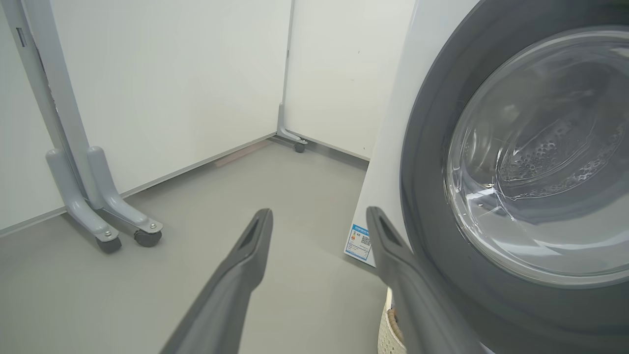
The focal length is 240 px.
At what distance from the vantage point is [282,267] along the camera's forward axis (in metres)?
0.55

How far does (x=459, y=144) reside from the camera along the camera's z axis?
1.263 feet

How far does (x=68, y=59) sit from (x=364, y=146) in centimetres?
85.6

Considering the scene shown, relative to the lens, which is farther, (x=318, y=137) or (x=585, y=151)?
(x=318, y=137)

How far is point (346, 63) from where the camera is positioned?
0.89 metres

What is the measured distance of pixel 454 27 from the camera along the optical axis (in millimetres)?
343

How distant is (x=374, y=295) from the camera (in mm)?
530

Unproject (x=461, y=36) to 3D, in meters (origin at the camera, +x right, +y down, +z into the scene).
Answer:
(0.201, -0.183, 0.325)

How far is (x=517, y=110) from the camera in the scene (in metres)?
0.36

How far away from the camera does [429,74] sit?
1.182ft

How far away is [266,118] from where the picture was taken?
1018mm

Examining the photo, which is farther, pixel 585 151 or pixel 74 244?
pixel 74 244

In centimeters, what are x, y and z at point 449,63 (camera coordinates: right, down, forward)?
(19.3, -15.2, 34.1)

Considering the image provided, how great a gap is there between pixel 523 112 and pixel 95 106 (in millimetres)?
801

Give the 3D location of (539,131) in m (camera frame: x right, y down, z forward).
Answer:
(0.347, -0.060, 0.362)

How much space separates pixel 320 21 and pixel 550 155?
2.671 feet

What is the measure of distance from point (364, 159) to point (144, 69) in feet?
2.49

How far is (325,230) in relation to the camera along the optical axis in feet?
2.23

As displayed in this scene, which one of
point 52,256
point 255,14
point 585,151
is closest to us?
point 585,151

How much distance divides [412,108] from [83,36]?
2.052 feet

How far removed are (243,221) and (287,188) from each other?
0.703 ft

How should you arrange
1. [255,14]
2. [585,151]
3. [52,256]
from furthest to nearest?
1. [255,14]
2. [52,256]
3. [585,151]
